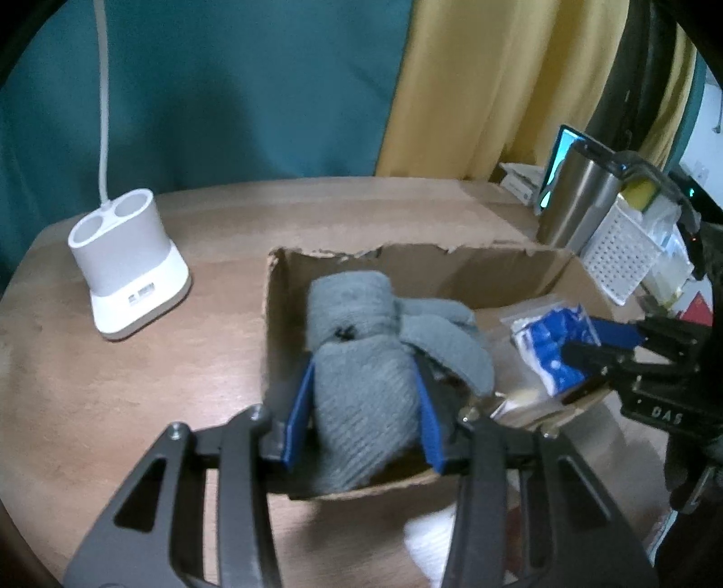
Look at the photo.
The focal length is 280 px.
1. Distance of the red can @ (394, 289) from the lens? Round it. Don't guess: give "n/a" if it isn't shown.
n/a
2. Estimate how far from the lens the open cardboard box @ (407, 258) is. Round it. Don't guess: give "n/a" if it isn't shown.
17 cm
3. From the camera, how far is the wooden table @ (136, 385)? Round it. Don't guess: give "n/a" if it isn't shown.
14 cm
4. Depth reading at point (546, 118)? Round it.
36 cm
